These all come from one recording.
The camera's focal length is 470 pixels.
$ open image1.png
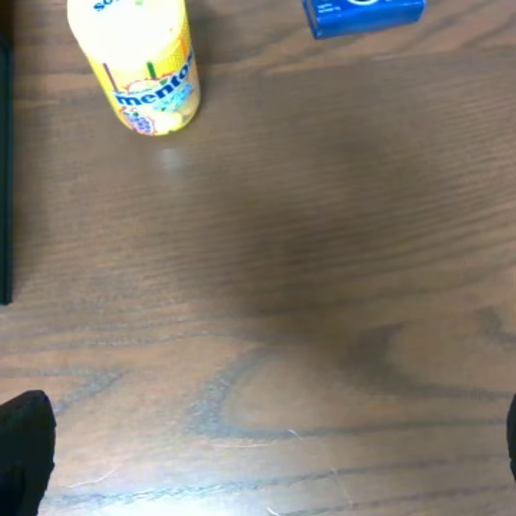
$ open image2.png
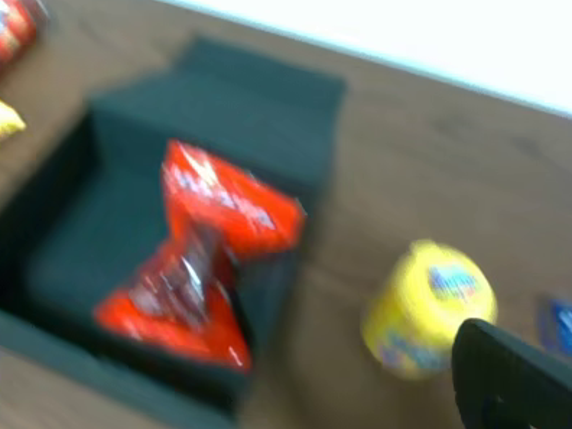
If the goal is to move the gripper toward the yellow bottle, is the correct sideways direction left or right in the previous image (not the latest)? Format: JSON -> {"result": "left"}
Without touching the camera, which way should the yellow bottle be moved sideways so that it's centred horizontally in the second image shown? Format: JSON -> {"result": "left"}
